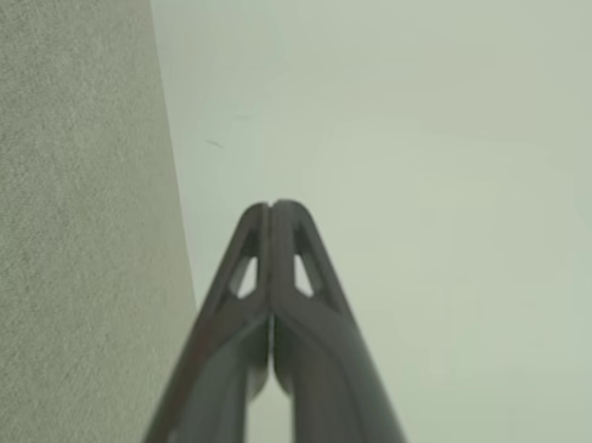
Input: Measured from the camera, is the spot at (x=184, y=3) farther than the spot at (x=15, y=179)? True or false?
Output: true
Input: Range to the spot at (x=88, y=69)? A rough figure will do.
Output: about 35 centimetres
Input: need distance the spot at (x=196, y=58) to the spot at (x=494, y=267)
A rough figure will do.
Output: about 38 centimetres
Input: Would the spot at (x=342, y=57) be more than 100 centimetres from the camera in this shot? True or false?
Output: false
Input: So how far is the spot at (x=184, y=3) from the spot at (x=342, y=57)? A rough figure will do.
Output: about 17 centimetres
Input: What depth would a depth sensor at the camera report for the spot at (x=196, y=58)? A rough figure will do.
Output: about 59 centimetres
